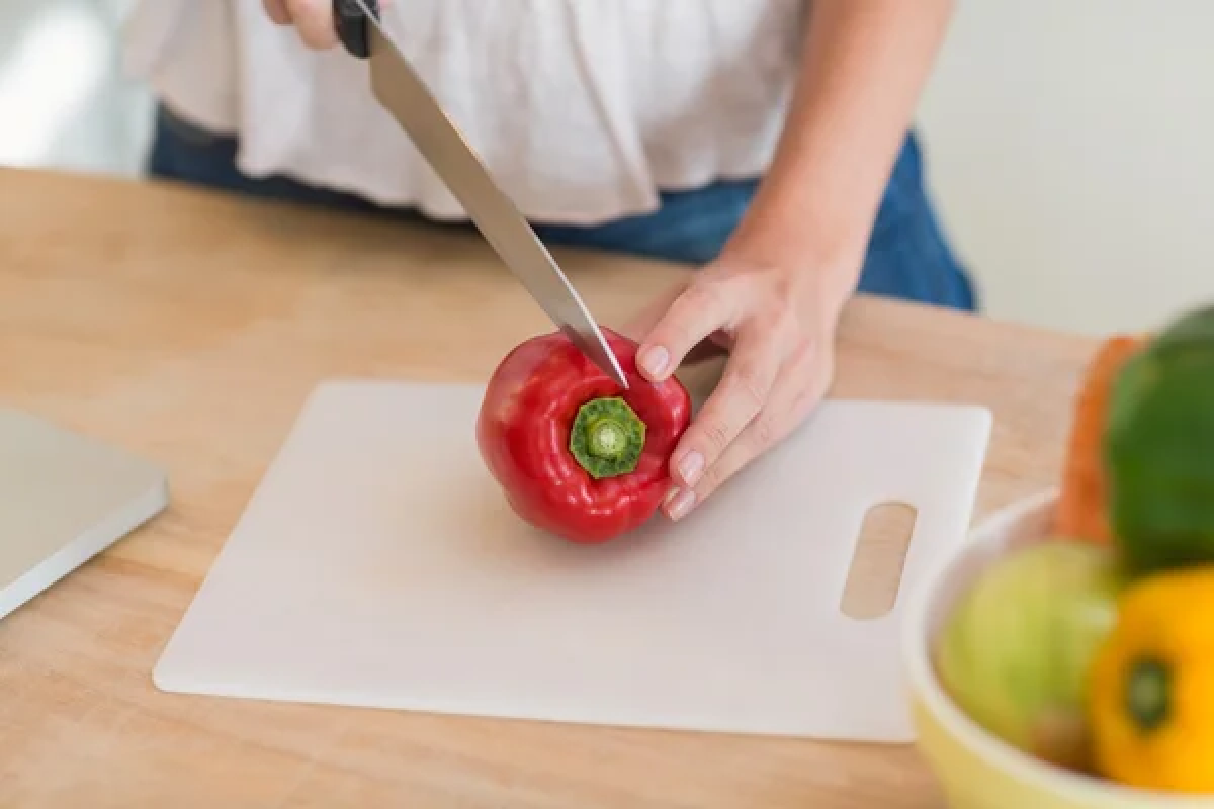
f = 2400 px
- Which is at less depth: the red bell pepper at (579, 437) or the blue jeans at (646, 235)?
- The red bell pepper
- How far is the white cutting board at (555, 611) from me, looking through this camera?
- 98.8 centimetres
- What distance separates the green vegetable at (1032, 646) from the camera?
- 73.1 centimetres
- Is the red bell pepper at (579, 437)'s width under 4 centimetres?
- Nope
